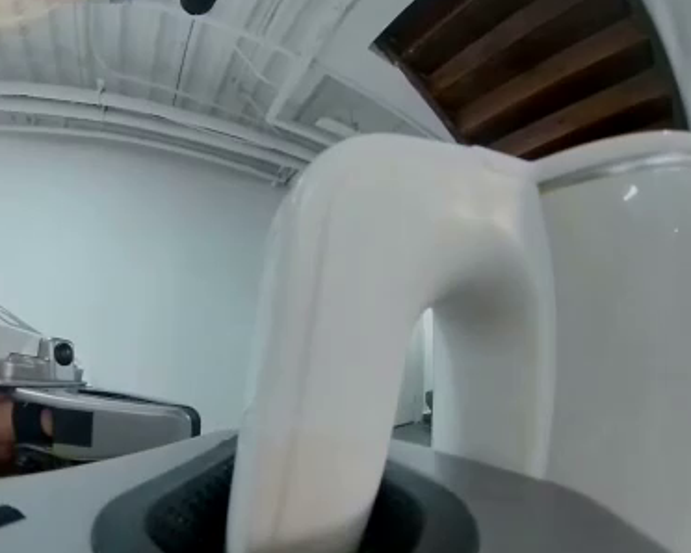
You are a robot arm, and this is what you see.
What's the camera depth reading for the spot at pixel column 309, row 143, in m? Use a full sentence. From where the picture was taken, the spot at pixel column 309, row 143 is about 2.21 m away.
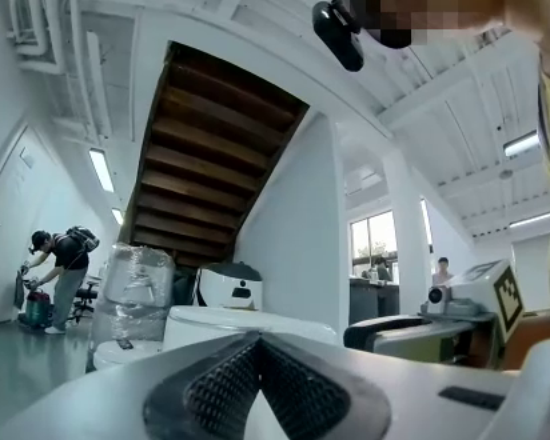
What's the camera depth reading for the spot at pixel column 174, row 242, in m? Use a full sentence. From where the picture was taken, the spot at pixel column 174, row 242 is about 2.40 m away.
